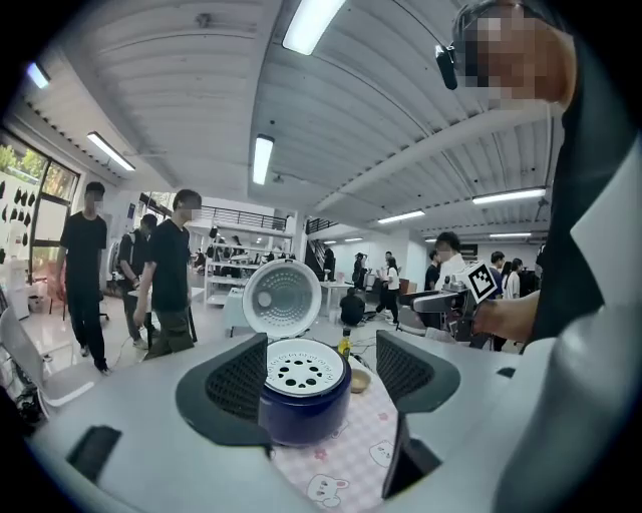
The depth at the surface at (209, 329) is 1.97 m.
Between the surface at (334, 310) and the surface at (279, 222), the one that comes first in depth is the surface at (334, 310).
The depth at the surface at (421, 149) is 1.44 m.
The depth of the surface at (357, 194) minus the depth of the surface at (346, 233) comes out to -1.47 m.
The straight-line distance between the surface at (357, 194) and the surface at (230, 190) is 3.03 m.
